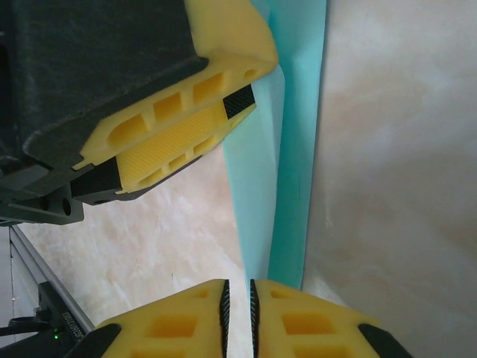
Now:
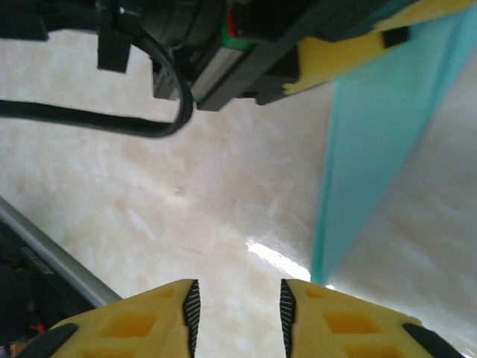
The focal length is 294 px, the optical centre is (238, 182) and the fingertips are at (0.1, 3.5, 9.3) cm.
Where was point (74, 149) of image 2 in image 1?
[78, 229]
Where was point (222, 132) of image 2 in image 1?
[154, 210]
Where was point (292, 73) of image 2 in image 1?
[111, 185]
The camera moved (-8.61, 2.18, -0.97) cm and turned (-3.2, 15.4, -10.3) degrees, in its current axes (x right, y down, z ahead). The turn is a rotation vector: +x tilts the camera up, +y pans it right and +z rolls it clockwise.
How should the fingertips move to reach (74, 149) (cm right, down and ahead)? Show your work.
In image 1: (78, 229)
Lens distortion: small
With the camera's turn undone = (78, 229) rotated by (3.2, -15.4, 10.3) degrees = (-50, 177)
Parallax in x = -50 - 74 = -124 px
Pixels from centre = -50 - 238 = -288 px
Depth = (focal length · move right - pixels from centre · move ahead) / parallax = (294 · (-8.61) - (-288) · (-0.97)) / (-124) = (-2531.34 - 279.36) / (-124) = -2810.7 / (-124) = 22.7 cm
Right of the camera = (x - centre x) · depth / focal length = (74 - 238) · 22.7 / 294 = -12.7 cm
Down from the camera = (y - centre y) · depth / focal length = (149 - 182) · 22.7 / 294 = -2.5 cm
From the fingertips = (right, down, depth) - fingertips = (-12.7, -2.5, 22.7) - (0.1, 3.5, 9.3) = (-12.8, -6.0, 13.4) cm
Between the fingers? no
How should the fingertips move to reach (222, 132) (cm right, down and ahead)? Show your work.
In image 1: (154, 210)
Lens distortion: small
With the camera's turn undone = (154, 210) rotated by (3.2, -15.4, 10.3) degrees = (57, 171)
Parallax in x = 57 - 222 = -165 px
Pixels from centre = 57 - 238 = -181 px
Depth = (focal length · move right - pixels from centre · move ahead) / parallax = (294 · (-8.61) - (-181) · (-0.97)) / (-165) = (-2531.34 - 175.57) / (-165) = -2706.91 / (-165) = 16.4 cm
Right of the camera = (x - centre x) · depth / focal length = (222 - 238) · 16.4 / 294 = -0.9 cm
Down from the camera = (y - centre y) · depth / focal length = (132 - 182) · 16.4 / 294 = -2.8 cm
From the fingertips = (right, down, depth) - fingertips = (-0.9, -2.8, 16.4) - (0.1, 3.5, 9.3) = (-1.0, -6.3, 7.1) cm
Between the fingers? no
